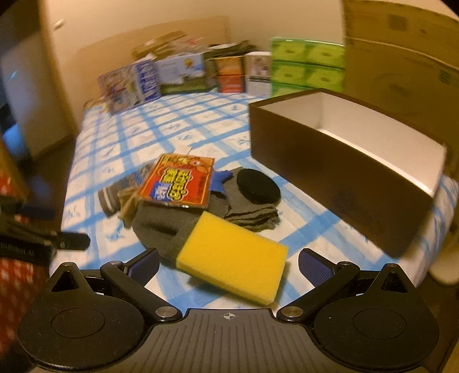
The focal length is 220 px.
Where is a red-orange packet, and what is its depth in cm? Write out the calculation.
Pixel: (178, 181)
Edge pixels: (147, 176), (210, 184)
Size in pixels = √((210 - 147)² + (184 - 176)²) = 64 px
Real size ≈ 10.6 cm
Depth = focal length · real size / size in pixels = 220 · 10.6 / 64 = 36.4 cm
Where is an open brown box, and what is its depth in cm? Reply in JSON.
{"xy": [344, 166], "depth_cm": 25.4}
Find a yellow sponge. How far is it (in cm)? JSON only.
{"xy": [232, 257], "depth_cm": 22.3}
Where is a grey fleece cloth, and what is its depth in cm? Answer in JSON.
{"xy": [161, 227], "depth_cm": 29.0}
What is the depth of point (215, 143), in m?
0.512
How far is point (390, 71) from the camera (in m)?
0.356
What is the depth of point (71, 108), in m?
1.312
